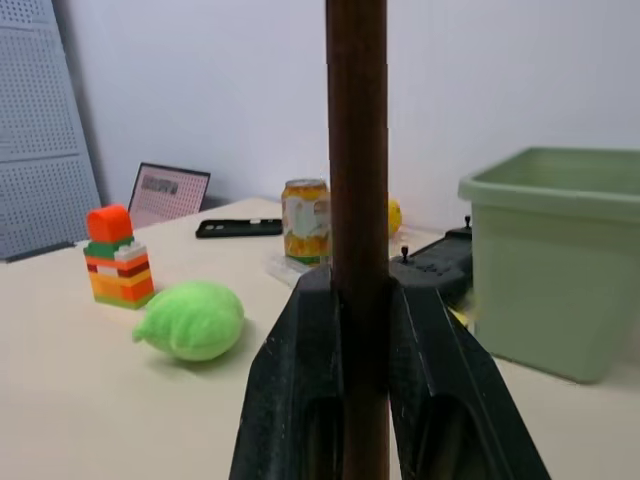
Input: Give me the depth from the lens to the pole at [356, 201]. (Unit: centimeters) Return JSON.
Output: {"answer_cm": 7.7}
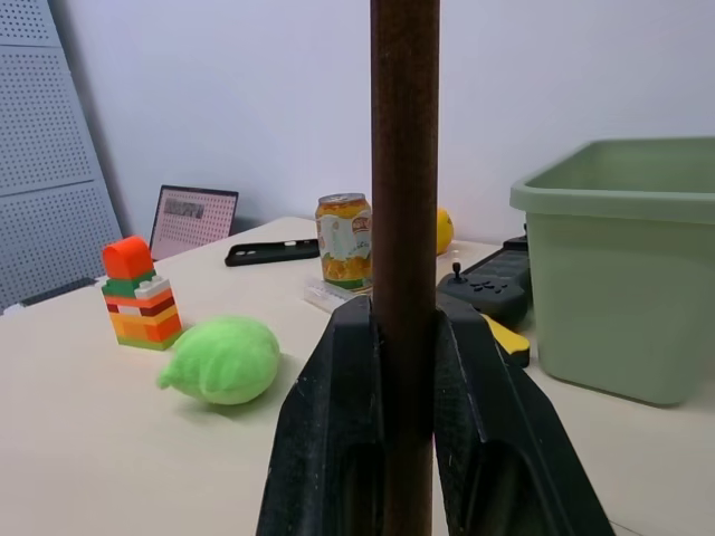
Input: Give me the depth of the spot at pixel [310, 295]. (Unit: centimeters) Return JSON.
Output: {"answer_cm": 52.1}
